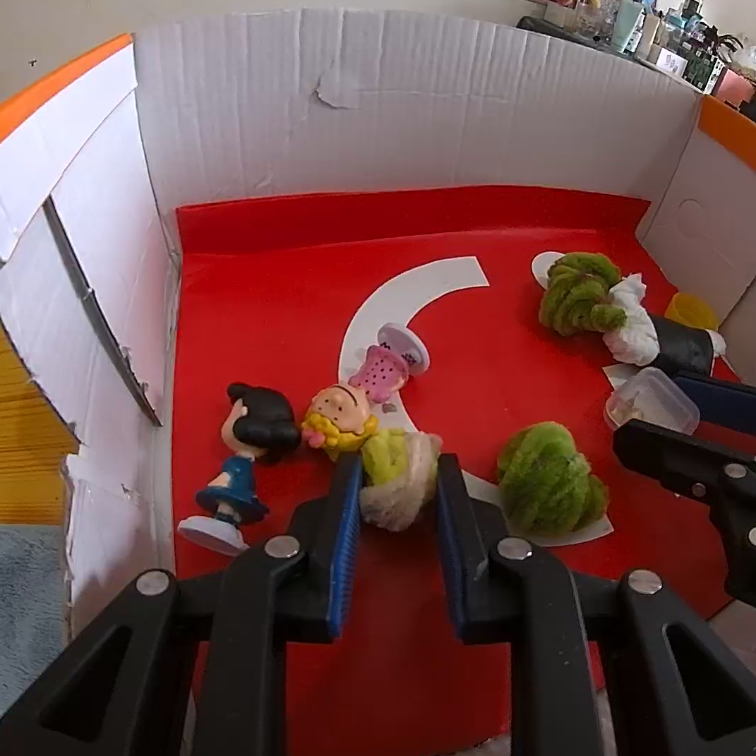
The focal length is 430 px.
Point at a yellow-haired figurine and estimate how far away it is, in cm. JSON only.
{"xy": [339, 423], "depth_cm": 12.3}
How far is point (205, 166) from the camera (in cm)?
15.0
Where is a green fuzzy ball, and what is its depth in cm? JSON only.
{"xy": [551, 490], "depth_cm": 10.8}
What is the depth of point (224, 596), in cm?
6.4
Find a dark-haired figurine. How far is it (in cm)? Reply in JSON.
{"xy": [261, 429], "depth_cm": 11.6}
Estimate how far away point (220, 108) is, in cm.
13.4
